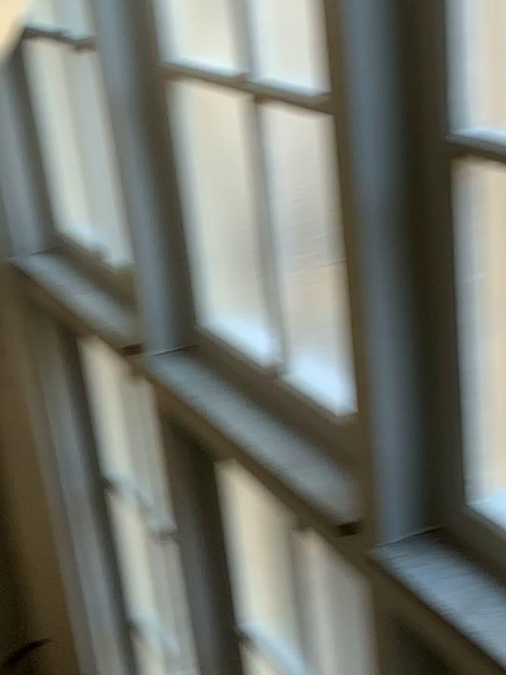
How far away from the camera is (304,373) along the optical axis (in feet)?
12.8

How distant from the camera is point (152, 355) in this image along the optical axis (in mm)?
4176

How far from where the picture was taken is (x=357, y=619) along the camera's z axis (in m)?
3.15

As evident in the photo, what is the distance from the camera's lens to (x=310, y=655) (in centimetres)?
394

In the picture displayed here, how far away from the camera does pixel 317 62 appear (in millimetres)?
2869

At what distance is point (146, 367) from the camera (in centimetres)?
419

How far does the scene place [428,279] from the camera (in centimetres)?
274

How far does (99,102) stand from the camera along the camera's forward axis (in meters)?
4.13

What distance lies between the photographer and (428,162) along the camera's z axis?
8.63 ft

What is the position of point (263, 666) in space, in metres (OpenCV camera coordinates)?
(0.04, 1.21, 4.52)

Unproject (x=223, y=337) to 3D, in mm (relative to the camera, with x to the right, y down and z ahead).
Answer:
(-100, 4, 4176)

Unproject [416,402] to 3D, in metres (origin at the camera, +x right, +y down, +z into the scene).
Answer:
(0.38, 0.15, 2.86)
